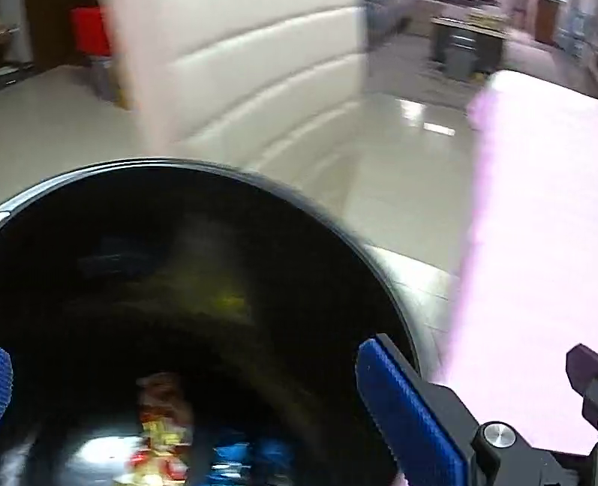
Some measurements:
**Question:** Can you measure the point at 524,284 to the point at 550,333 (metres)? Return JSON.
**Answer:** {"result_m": 0.038}

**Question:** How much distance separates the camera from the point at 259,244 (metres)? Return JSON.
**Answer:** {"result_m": 0.269}

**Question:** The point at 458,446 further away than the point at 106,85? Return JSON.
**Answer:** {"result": false}

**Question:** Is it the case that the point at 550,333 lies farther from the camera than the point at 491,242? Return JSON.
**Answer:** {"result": false}

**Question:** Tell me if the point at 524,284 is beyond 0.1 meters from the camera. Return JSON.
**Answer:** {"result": true}

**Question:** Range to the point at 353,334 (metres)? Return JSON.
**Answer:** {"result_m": 0.265}

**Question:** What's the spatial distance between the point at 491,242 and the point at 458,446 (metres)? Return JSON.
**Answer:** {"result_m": 0.228}

